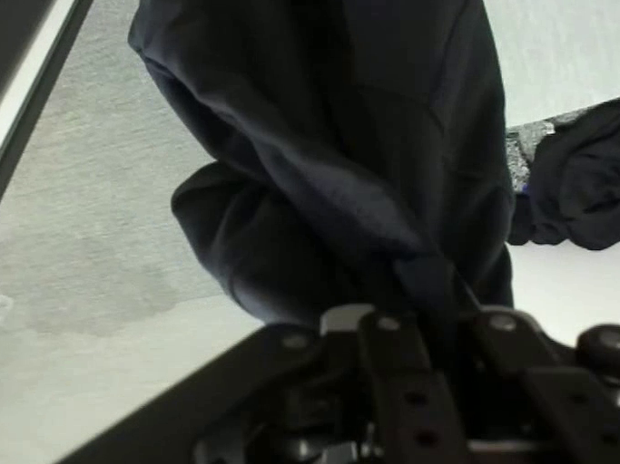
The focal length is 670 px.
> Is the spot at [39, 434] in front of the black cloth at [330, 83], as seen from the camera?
No
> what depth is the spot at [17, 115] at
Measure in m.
~0.570 meters
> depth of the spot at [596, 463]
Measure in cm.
~8.6 centimeters
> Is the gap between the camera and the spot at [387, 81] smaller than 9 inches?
Yes
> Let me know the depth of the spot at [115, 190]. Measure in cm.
~173.7 centimeters
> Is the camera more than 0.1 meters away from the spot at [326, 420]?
Yes
